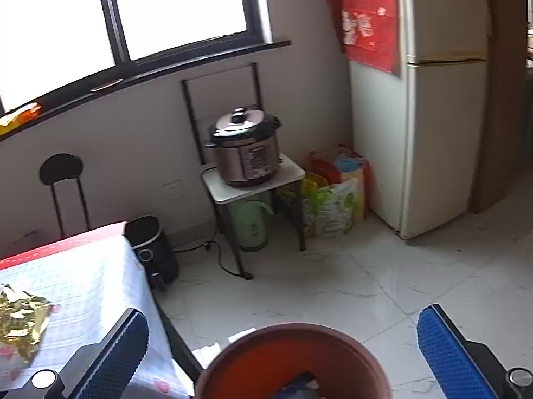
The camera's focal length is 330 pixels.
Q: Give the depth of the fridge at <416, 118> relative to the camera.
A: 46.7 in
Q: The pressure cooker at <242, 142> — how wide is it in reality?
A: 11.4 in
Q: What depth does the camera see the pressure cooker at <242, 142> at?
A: 47.6 in
